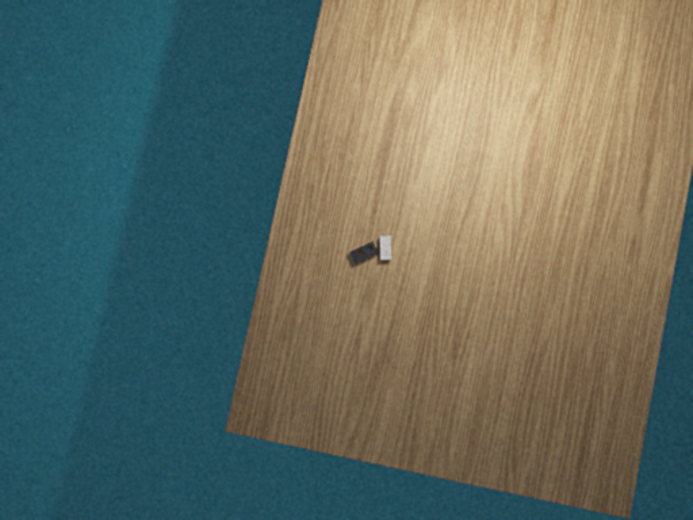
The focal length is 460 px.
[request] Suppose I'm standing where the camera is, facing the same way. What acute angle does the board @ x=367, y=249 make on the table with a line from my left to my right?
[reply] 25°.
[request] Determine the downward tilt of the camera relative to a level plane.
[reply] 87°.
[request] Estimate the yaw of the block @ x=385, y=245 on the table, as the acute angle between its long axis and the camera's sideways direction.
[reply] 88°.
